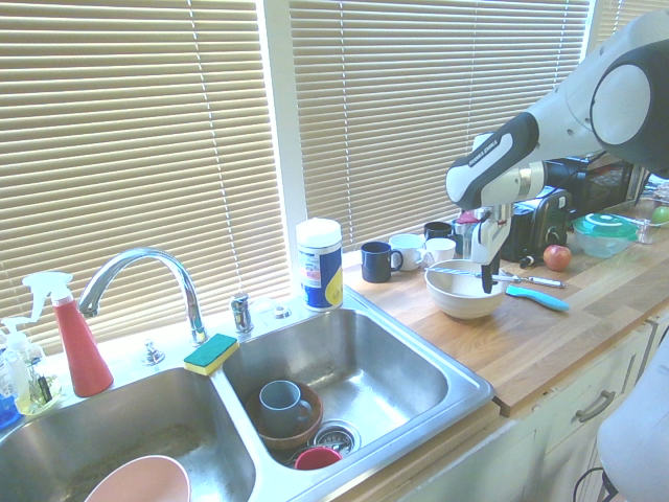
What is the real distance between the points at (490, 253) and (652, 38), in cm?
48.2
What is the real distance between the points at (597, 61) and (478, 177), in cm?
24.3
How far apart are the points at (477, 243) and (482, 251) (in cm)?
2.0
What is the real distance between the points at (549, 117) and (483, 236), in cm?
31.0
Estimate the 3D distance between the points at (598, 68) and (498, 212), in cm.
40.5
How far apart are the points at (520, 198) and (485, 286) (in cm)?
24.1
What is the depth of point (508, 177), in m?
0.727
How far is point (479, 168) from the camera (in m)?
0.678
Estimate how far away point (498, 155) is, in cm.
62.8
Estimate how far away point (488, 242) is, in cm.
82.4
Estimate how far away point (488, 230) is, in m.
0.821
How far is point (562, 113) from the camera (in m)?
0.532
